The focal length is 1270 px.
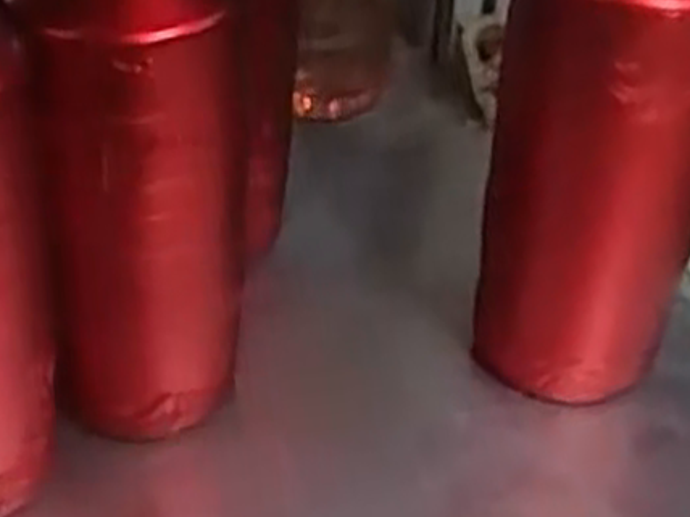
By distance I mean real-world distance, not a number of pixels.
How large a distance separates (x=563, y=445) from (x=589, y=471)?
0.051 ft

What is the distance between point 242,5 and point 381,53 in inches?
12.84

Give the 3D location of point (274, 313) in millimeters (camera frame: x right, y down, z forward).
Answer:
(-30, 24, 547)

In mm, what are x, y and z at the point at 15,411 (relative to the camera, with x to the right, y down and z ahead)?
(-112, 52, 421)

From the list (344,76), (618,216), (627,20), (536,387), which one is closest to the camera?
(627,20)

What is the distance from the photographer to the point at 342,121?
0.687m

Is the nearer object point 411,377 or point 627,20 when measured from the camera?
point 627,20

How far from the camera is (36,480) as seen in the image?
0.445m

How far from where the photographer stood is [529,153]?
1.540 ft

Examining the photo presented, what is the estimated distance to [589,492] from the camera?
0.479m

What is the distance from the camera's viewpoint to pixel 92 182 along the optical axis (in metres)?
0.393

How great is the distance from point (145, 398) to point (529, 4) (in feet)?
0.644

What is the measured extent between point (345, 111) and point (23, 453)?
1.062ft

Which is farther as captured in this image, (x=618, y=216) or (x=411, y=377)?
(x=411, y=377)

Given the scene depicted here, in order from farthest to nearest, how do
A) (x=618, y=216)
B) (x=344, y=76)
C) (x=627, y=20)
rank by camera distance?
(x=344, y=76) > (x=618, y=216) > (x=627, y=20)

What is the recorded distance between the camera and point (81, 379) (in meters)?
0.461

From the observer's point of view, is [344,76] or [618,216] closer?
[618,216]

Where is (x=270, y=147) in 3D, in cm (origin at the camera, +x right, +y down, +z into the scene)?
(-3.1, -4.5, 51.8)

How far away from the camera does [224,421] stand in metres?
0.509

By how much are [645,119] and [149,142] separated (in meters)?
0.161

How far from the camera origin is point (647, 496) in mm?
477

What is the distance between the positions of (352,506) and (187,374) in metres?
0.079

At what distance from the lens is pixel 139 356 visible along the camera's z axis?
45.7 cm
